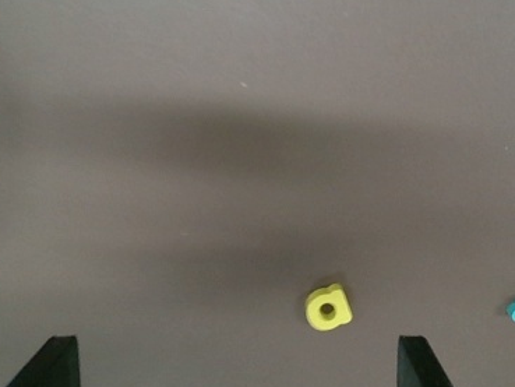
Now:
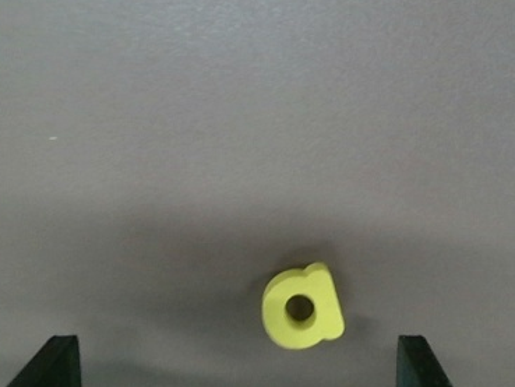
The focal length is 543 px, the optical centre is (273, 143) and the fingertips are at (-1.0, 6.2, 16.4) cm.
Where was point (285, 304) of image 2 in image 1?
[318, 308]
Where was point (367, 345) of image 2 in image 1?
[365, 324]
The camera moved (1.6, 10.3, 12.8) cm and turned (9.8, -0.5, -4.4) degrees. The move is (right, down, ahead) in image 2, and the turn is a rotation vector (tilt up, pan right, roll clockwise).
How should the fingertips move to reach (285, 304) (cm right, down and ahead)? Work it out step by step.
In image 1: (318, 308)
Lens distortion: small
With the camera's turn undone = (318, 308) rotated by (-9.8, 0.5, 4.4) degrees = (309, 420)
Parallax in y = 420 - 304 = 116 px
Pixels from centre = 420 - 143 = 277 px
Depth = (focal length * move down - pixels from centre * move ahead) / parallax = (543 * 10.3 - 277 * 12.8) / 116 = (5592.9 - 3545.6) / 116 = 2047.3 / 116 = 17.6 cm
Right of the camera = (x - centre x) * depth / focal length = (285 - 273) * 17.6 / 543 = 0.4 cm
Down from the camera = (y - centre y) * depth / focal length = (304 - 143) * 17.6 / 543 = 5.2 cm
From the fingertips = (right, down, depth) - fingertips = (0.4, 5.2, 17.6) - (-1.0, 6.2, 16.4) = (1.4, -1.0, 1.2) cm
Between the fingers? maybe
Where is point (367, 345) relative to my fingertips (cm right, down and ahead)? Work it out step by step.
In image 1: (365, 324)
Lens distortion: small
With the camera's turn undone = (365, 324) rotated by (-9.8, 0.5, 4.4) degrees = (358, 442)
Parallax in y = 442 - 345 = 97 px
Pixels from centre = 442 - 143 = 299 px
Depth = (focal length * move down - pixels from centre * move ahead) / parallax = (543 * 10.3 - 299 * 12.8) / 97 = (5592.9 - 3827.2) / 97 = 1765.7 / 97 = 18.2 cm
Right of the camera = (x - centre x) * depth / focal length = (367 - 273) * 18.2 / 543 = 3.2 cm
Down from the camera = (y - centre y) * depth / focal length = (345 - 143) * 18.2 / 543 = 6.8 cm
From the fingertips = (right, down, depth) - fingertips = (3.2, 6.8, 18.2) - (-1.0, 6.2, 16.4) = (4.2, 0.6, 1.8) cm
Between the fingers? no
